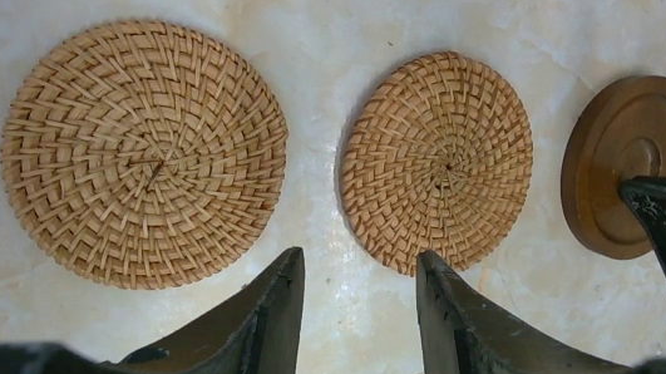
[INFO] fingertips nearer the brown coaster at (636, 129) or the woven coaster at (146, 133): the woven coaster
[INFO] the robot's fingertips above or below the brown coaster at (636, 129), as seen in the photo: below
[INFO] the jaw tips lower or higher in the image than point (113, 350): higher
